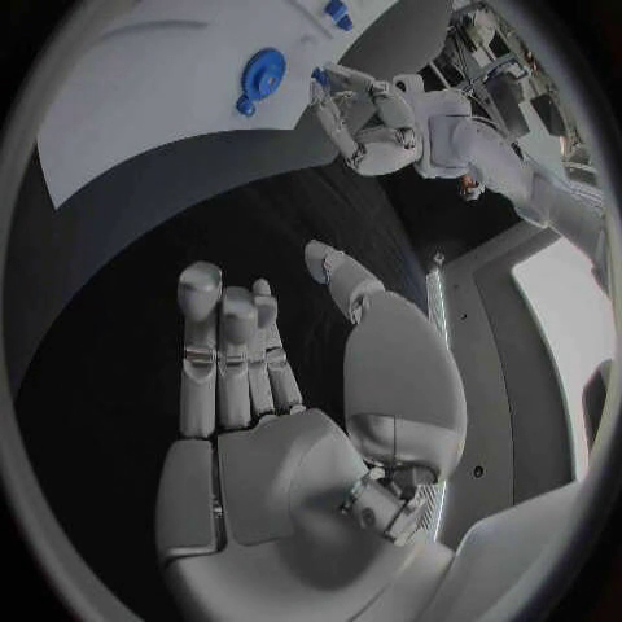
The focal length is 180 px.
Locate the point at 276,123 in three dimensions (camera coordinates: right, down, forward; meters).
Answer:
(-0.053, -0.269, 0.242)

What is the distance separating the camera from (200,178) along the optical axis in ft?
0.730

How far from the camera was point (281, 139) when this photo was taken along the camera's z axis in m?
0.312

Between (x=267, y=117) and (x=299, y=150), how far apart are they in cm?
24.2

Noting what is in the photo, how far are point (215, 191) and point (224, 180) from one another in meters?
0.024

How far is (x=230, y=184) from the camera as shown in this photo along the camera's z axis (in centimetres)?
30.6

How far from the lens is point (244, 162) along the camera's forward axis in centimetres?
28.7

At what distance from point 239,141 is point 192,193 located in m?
0.106

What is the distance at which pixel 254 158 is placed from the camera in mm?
302

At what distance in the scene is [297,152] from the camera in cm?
41.6

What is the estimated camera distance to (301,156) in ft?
1.494

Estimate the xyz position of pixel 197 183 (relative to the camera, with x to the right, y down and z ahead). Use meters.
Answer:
(-0.180, -0.169, 0.226)

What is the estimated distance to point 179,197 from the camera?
0.701 feet

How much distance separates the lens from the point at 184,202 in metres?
0.233

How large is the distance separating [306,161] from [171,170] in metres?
0.480

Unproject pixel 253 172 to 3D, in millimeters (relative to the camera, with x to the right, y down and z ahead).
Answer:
(-121, -253, 343)
